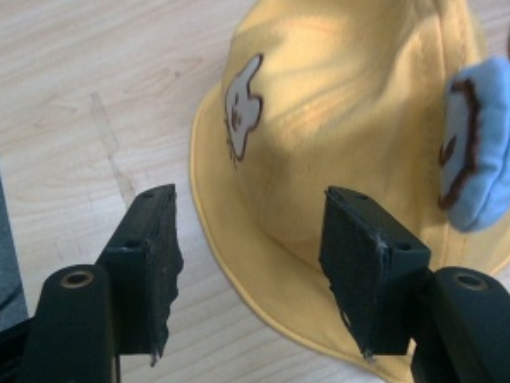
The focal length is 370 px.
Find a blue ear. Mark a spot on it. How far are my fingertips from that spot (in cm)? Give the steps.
Where the fingertips would meet: at (248, 229), depth ≈ 11.4 cm
Blue ear: at (490, 153), depth ≈ 8.3 cm
Forward = object depth − fingertip depth = 8.3 − 11.4 = -3.1 cm
Right of the fingertips ≈ 5.2 cm
Down from the fingertips ≈ -1.9 cm
Total distance = √(forward² + right² + down²) = √((-3.1)² + 5.2² + (-1.9)²) = 6.3 cm
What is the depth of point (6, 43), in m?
0.306
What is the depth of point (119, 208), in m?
0.244
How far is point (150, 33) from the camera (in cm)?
29.1
